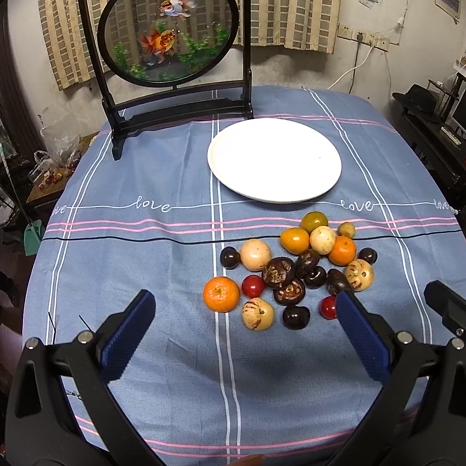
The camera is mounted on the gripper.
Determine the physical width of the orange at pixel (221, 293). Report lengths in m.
~0.046 meters.
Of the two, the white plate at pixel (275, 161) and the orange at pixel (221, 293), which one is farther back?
The white plate.
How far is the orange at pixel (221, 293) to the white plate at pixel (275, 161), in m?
~0.286 meters.
